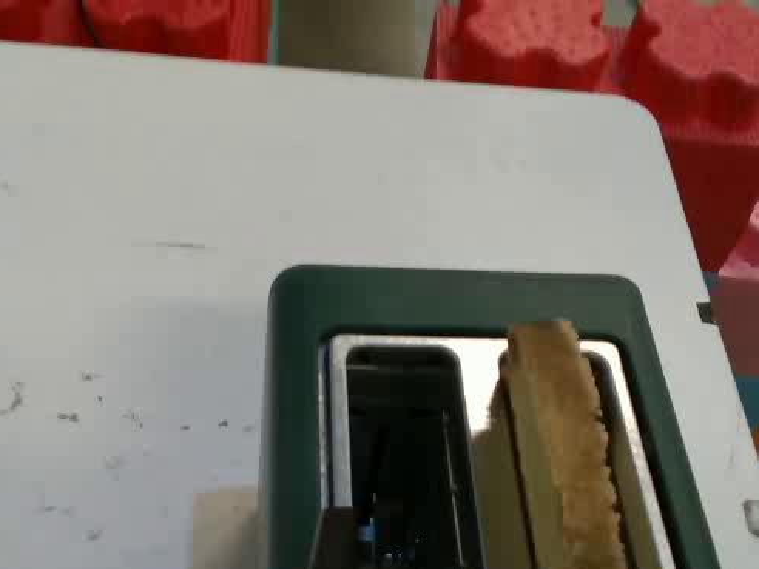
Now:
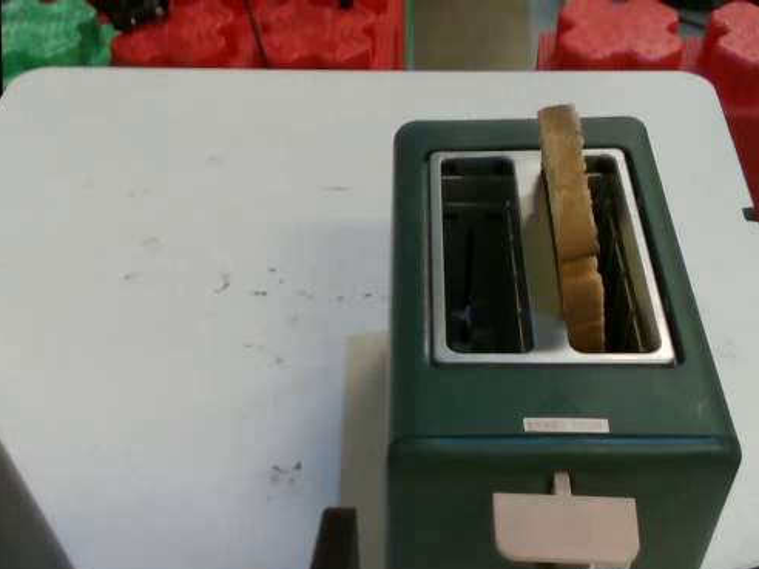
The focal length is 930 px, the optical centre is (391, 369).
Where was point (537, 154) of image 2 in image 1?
[493, 350]
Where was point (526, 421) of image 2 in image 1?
out of view
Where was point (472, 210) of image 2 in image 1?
[391, 407]
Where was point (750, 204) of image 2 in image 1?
[705, 296]
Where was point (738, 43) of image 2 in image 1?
[672, 49]
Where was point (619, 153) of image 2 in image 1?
[611, 350]
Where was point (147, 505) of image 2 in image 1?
out of view
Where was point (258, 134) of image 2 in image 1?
[74, 152]
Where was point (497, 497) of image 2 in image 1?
out of view
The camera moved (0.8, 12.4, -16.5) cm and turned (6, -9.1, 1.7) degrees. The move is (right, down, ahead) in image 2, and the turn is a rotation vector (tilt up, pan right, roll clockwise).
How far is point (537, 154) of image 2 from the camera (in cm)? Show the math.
Same point in image 1: (493, 350)
Lens distortion: small
With the camera's turn undone = (493, 350) rotated by (-6, 9.1, -1.7) degrees = (648, 443)
Parallax in y = 443 - 154 = 289 px
Pixels from centre = 443 - 369 = 74 px
Depth = (focal length * move down - pixels from centre * move ahead) / parallax = (930 * 12.4 - 74 * (-16.5)) / 289 = (11532 - (-1221)) / 289 = 12753 / 289 = 44.1 cm
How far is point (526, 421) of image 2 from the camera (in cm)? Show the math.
Same point in image 1: out of view, so can't triangulate
Depth ≈ 33.7 cm
